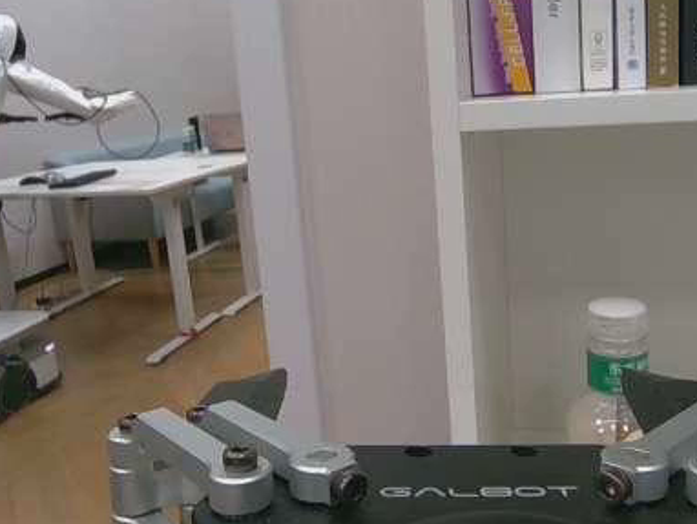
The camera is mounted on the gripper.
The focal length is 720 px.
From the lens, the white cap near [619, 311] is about 0.459 meters away.
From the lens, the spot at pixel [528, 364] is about 0.711 meters away.
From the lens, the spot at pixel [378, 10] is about 0.670 meters away.
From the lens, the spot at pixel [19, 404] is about 2.682 meters away.
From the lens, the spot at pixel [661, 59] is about 0.433 meters away.
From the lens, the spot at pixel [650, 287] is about 0.655 meters away.
